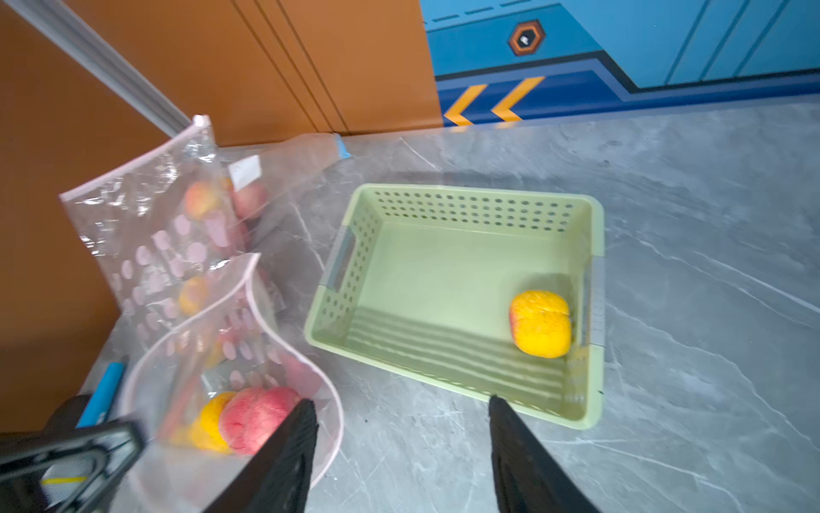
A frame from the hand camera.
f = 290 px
### If I crop the image to keep only what lies right of the gripper, will the peach still be in the crop?
A: yes
B: no
A: yes

### Which direction, left or right, would the peach travel in this view if relocated to the gripper's other side?
A: left
B: right
A: left

### In a top-bottom mirrored copy of this photo, which side shows the green perforated basket at (x=593, y=231), left or right?
A: left
B: right
B: right

